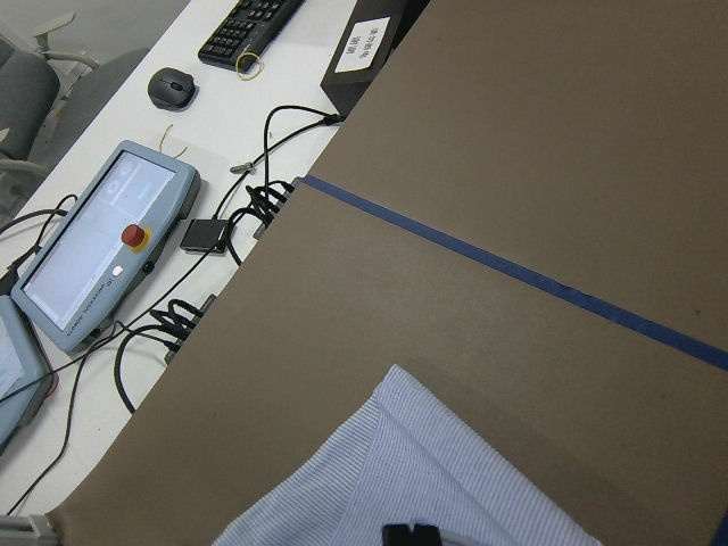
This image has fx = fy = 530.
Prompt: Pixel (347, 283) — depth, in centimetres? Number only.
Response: 43.0

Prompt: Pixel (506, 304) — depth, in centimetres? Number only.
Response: 36.1

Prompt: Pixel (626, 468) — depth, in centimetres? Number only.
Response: 28.8

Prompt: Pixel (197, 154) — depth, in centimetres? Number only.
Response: 80.0

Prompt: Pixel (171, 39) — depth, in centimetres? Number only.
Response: 101.9

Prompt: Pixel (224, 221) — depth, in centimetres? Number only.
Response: 68.2

